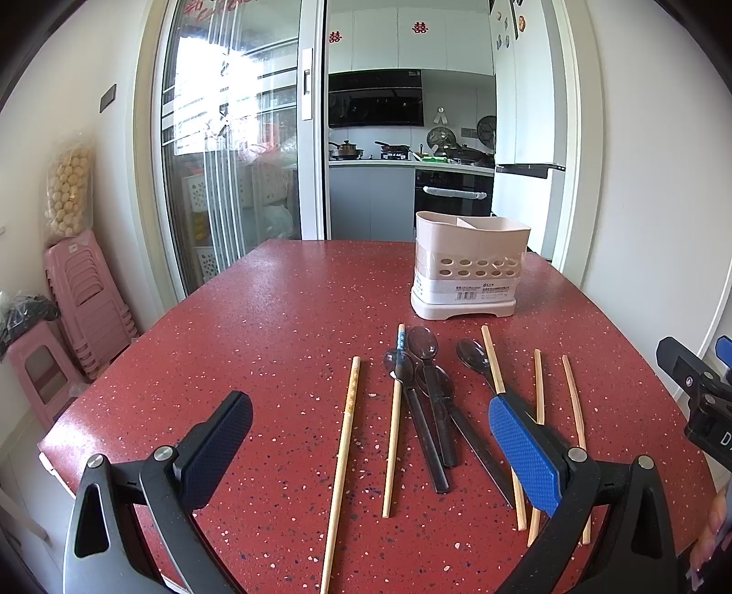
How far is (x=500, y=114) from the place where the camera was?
1.053m

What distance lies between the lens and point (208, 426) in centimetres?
7.3

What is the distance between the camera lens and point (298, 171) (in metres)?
0.662

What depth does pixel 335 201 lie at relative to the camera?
205.9 centimetres

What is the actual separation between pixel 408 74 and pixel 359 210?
1.212m

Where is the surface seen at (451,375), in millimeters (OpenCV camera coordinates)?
(84, 65, 277)

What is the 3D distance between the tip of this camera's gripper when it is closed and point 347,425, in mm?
106

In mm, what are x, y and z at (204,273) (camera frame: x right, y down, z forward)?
(-646, -151, 967)

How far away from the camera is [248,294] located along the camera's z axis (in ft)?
1.447

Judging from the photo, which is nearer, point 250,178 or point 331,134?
point 250,178

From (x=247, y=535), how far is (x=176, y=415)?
0.473 ft

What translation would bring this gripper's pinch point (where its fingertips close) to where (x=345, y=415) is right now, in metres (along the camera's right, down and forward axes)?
(-0.020, 0.052, 0.097)

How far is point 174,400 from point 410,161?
2.024m

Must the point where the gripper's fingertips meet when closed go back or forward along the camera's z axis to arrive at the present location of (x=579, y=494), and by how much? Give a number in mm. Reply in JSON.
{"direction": "back", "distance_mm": 87}

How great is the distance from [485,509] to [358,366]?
0.602ft

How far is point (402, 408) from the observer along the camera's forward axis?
240mm

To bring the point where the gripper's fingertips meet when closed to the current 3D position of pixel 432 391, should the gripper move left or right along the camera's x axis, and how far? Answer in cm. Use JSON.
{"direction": "right", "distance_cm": 5.7}

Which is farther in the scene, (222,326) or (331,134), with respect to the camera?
(331,134)

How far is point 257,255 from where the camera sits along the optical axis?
63.1 cm

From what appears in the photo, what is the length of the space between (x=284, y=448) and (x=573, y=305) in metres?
0.493

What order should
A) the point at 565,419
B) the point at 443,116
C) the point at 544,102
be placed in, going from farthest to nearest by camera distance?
the point at 443,116
the point at 544,102
the point at 565,419

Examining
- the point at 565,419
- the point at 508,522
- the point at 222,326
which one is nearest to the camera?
the point at 508,522

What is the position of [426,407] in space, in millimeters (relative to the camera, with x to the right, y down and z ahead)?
(51, 85, 237)

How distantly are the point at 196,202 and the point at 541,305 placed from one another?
3.391 ft

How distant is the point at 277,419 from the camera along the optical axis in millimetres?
226

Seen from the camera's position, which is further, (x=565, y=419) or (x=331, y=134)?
(x=331, y=134)

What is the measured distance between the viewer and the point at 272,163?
2.290ft
